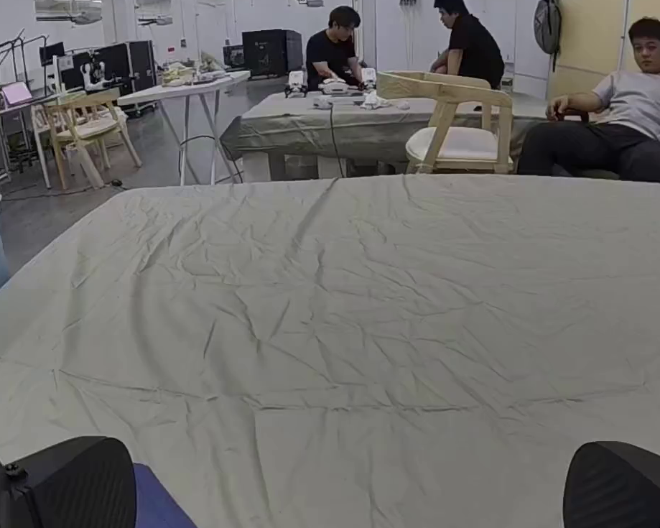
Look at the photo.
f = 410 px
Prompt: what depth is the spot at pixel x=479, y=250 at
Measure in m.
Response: 0.668 meters

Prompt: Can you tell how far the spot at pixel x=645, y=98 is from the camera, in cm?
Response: 131.2 centimeters

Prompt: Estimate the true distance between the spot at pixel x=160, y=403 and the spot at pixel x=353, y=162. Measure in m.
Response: 1.721 meters

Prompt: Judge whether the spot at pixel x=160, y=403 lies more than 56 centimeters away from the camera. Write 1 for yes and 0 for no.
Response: 0

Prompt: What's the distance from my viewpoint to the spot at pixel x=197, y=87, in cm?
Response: 143.1 centimeters

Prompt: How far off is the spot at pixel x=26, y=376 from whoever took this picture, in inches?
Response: 17.2 inches

